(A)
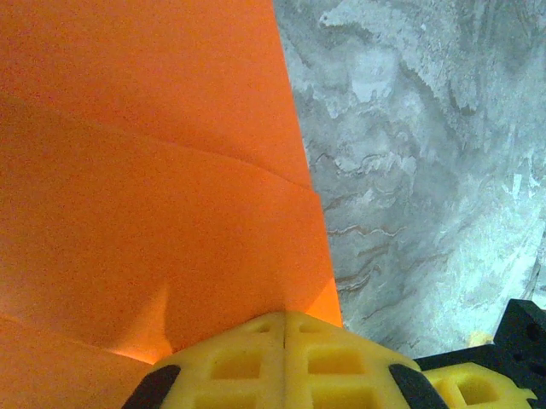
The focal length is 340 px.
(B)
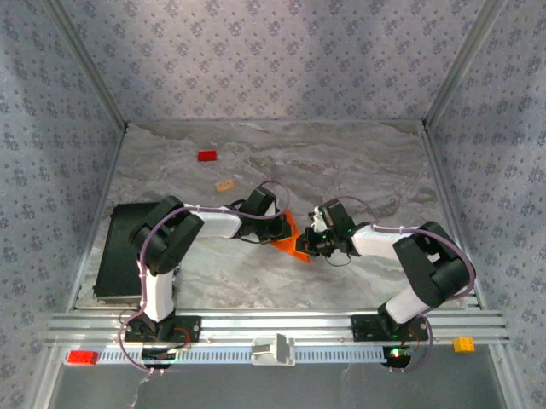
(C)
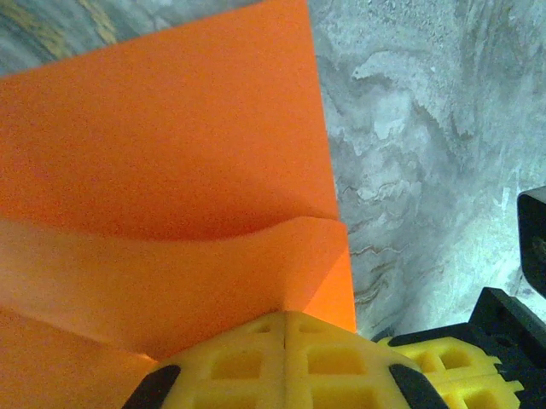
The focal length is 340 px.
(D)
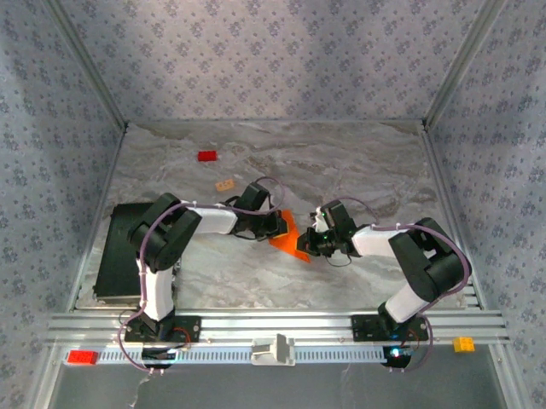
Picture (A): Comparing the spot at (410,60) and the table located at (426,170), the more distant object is the table located at (426,170).
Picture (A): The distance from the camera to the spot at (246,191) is 7.0 centimetres.
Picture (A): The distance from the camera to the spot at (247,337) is 7.4 centimetres.
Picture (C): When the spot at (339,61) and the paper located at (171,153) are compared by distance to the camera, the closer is the paper located at (171,153).
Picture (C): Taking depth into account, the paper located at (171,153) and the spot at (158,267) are 2.1 centimetres apart.
